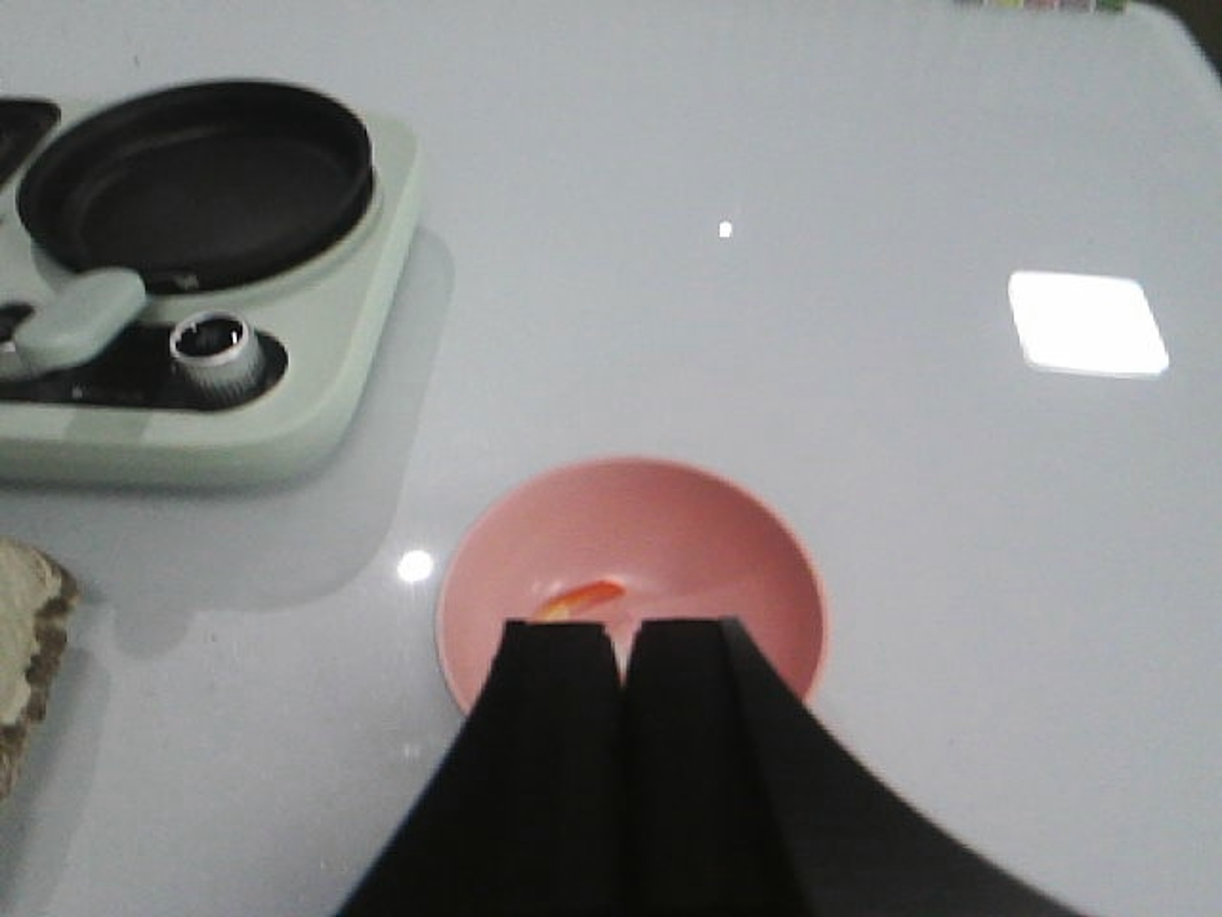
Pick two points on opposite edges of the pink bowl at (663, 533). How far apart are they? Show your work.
True size ≈ 13.2 cm
Edges: (443, 588), (815, 573)
Size in pixels = sqrt((815 - 443)^2 + (588 - 573)^2) = 372 px
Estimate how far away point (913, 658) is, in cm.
37.8
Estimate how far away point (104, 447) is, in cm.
37.6
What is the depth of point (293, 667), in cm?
37.5
